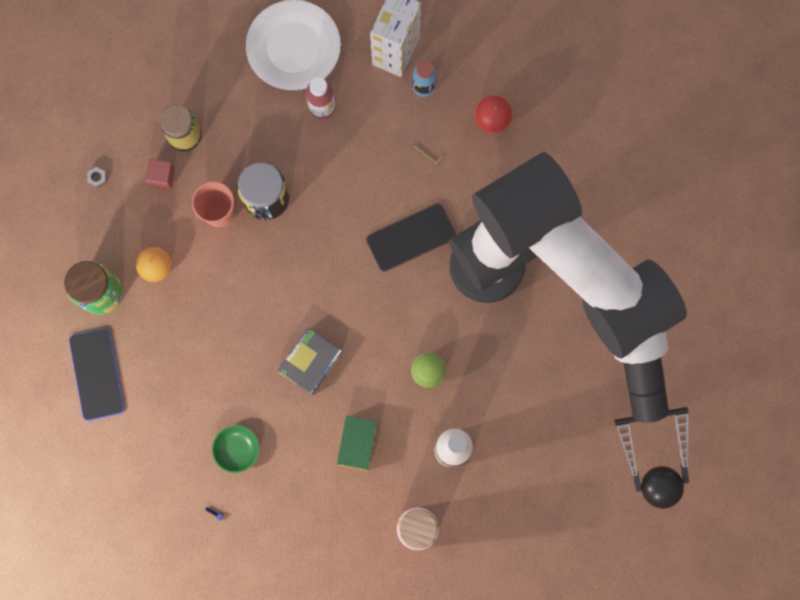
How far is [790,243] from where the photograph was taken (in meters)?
2.287

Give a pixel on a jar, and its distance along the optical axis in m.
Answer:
(417, 528), 2.077 m

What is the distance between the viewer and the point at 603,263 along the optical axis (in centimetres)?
174.4

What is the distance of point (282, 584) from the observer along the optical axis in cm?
218.6

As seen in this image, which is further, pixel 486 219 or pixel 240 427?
pixel 240 427

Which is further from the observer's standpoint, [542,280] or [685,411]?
[542,280]

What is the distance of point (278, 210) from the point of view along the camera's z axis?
2252 millimetres

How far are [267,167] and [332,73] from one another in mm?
261

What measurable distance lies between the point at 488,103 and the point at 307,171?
0.358 meters

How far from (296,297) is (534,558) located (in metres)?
0.634

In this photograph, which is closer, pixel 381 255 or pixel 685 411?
pixel 685 411

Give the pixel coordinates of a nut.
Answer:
(95, 172)

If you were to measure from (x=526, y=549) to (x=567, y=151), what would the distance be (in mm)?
735

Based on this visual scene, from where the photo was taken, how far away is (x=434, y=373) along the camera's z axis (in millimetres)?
2191

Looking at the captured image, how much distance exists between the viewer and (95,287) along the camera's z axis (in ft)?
7.070

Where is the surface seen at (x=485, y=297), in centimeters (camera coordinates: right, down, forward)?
(15.4, -0.5, 223.5)

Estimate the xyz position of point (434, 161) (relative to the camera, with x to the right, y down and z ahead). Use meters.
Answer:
(0.064, -0.258, 2.307)

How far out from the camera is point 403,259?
227.3 cm

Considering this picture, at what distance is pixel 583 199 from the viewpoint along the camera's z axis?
2.300m
